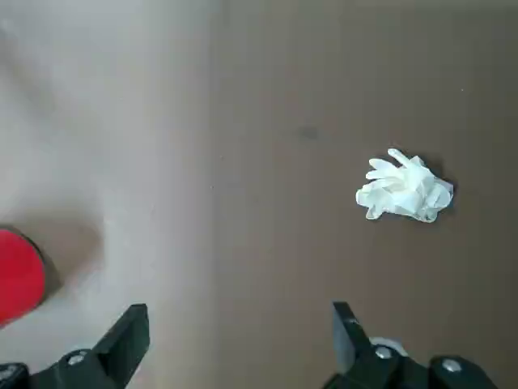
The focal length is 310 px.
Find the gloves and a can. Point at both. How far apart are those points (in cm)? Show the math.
Gloves: at (405, 189), depth ~ 54.1 cm
Can: at (15, 275), depth ~ 53.7 cm
Gap across the image ~ 69.1 cm
Depth gap = 54.1 - 53.7 = 0.4 cm
Total distance = sqrt(gap across the image**2 + depth gap**2) = sqrt(69.1**2 + 0.4**2) = 69.1 cm
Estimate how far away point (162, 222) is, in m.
0.59
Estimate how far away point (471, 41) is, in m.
0.54
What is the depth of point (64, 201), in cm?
60.0
